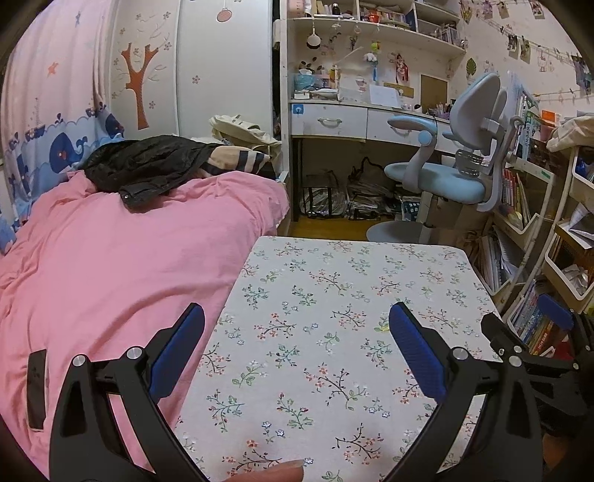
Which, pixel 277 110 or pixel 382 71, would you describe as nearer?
pixel 277 110

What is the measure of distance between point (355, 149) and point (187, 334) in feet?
5.69

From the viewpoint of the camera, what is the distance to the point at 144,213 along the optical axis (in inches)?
19.69

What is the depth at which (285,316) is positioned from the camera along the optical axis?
33.4 cm

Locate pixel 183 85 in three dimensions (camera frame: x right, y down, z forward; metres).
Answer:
(-0.637, -0.893, 0.970)

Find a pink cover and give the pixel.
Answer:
(111, 267)

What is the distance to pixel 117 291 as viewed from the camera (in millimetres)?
257

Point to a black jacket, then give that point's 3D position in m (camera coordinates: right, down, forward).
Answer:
(145,167), at (-0.540, -0.267, 0.666)

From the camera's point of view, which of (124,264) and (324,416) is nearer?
(324,416)

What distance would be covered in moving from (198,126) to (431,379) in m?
1.39

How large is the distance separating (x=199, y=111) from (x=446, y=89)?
1819mm

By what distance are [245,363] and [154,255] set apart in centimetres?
25.0

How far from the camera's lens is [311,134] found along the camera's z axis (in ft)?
3.70

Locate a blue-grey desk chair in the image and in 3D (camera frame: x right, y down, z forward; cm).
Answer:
(446, 178), at (49.6, -20.7, 61.5)

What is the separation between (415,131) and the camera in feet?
3.44

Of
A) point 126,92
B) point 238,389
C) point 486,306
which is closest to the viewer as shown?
point 238,389

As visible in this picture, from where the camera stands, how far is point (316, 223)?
152.0 centimetres

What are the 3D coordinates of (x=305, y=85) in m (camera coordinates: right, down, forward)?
(0.062, -0.964, 1.178)

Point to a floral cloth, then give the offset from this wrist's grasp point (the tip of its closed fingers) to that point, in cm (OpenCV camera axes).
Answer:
(334, 282), offset (7.1, 3.9, 27.1)

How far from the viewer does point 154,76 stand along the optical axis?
0.91m

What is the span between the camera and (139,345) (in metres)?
0.21
